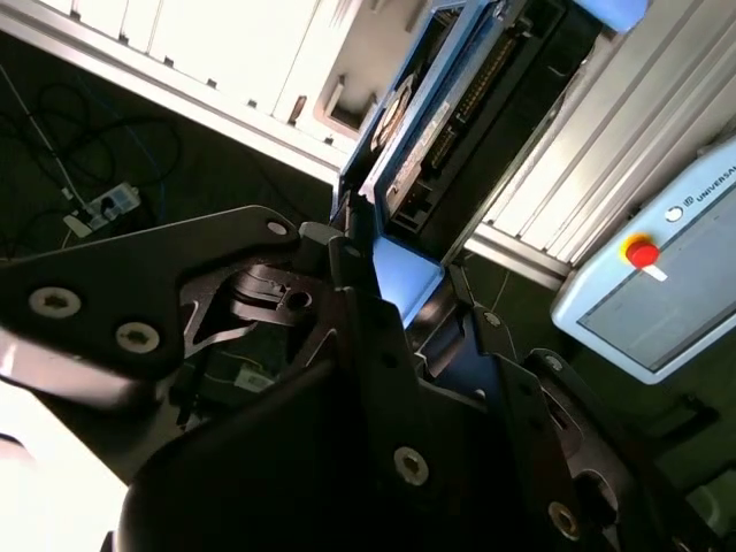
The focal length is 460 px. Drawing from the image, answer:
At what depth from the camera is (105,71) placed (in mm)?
406

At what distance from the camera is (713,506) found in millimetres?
2337

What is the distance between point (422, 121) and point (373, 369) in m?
0.09

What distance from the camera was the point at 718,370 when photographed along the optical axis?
1.83 metres

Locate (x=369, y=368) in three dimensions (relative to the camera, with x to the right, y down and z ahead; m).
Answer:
(0.001, 0.016, 0.077)

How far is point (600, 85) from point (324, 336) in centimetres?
46.0

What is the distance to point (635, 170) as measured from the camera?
48.5 cm

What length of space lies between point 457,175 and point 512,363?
5.5cm

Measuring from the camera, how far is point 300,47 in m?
0.41

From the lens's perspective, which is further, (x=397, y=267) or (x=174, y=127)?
(x=174, y=127)

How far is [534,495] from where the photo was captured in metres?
0.07

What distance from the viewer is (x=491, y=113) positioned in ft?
0.40

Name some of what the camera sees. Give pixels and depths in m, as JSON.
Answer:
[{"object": "disk", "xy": [443, 93], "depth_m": 0.131}]

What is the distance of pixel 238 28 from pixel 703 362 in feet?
6.95

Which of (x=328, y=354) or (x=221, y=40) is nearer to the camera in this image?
(x=328, y=354)

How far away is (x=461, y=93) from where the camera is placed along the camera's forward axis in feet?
0.40

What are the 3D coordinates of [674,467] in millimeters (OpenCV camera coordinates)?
(1459, 919, 2130)

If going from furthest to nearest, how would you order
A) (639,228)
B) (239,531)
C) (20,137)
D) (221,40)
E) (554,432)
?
(20,137) > (639,228) > (221,40) > (554,432) > (239,531)
